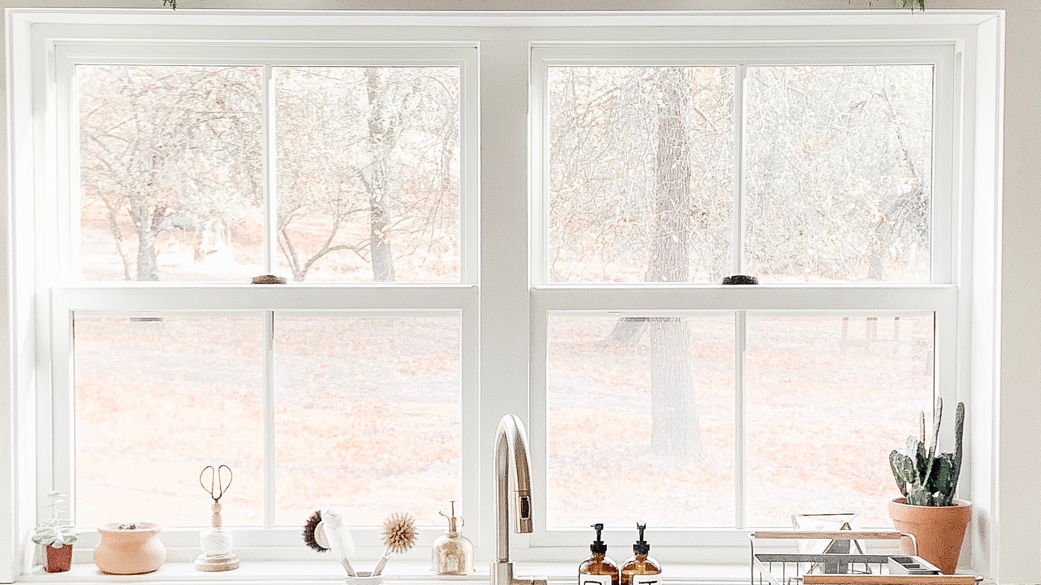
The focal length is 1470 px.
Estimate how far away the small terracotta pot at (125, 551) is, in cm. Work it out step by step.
Endpoints: (94, 549), (166, 549)
Physical span ≈ 13.7 cm
Apparent span = 166 − 94 = 72 px
Depth = focal length × physical span / apparent span = 1470 × 13.7 / 72 = 279.7 cm
